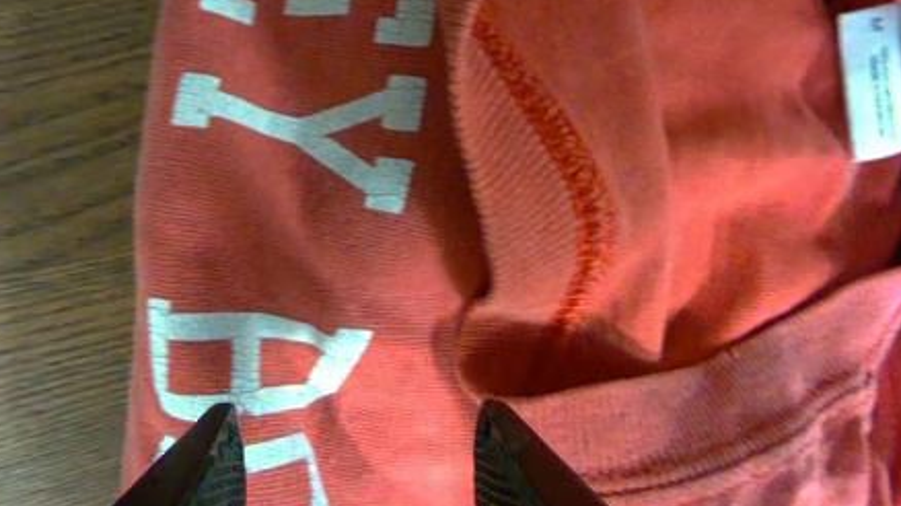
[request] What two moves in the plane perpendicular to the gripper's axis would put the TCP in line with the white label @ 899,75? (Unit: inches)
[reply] Go 4.7 inches right and 1.3 inches up.
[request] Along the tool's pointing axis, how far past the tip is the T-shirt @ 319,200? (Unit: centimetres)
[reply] Estimated 2.7 centimetres.
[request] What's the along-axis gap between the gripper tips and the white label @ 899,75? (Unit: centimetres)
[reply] Something like 7.5 centimetres.
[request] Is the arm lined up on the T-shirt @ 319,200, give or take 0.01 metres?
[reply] no
